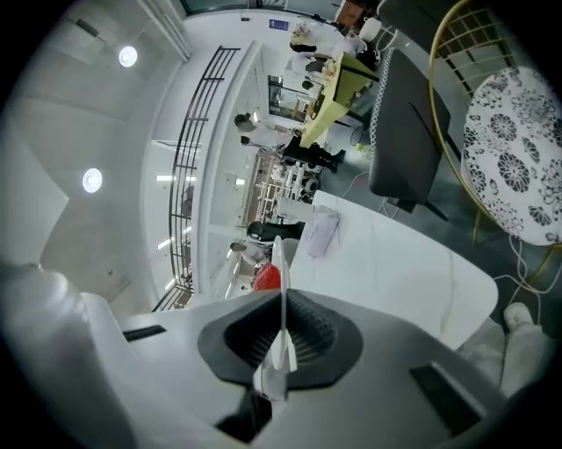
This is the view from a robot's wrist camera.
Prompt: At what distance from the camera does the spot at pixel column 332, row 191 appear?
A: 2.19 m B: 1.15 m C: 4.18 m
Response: A

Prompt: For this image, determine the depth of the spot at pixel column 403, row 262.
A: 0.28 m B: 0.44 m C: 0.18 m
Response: C

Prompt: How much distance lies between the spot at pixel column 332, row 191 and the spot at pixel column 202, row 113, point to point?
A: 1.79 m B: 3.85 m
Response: B

